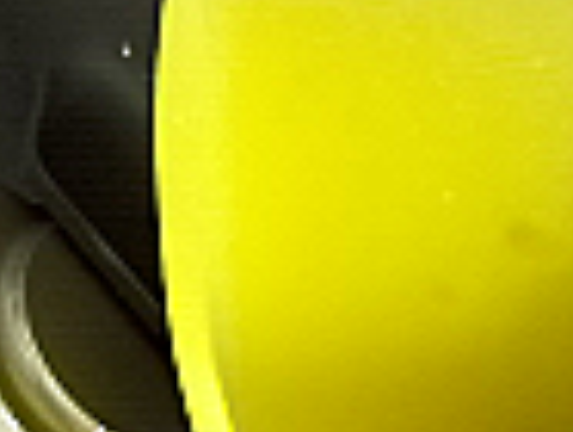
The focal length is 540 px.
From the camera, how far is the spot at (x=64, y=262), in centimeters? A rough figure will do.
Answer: About 20 centimeters.
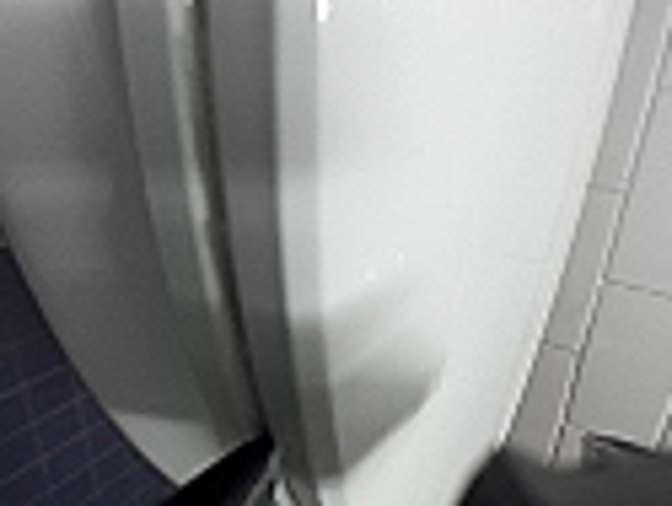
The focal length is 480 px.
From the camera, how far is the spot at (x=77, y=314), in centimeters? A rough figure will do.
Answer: About 13 centimeters.
